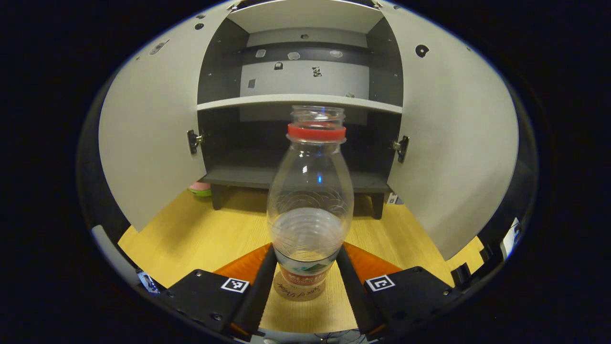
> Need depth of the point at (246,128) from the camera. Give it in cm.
49 cm
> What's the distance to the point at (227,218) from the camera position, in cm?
34 cm
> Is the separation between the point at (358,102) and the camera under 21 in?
Yes
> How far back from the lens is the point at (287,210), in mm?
83 mm
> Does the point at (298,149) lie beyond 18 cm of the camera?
No
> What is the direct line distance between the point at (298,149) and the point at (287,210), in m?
0.04 m
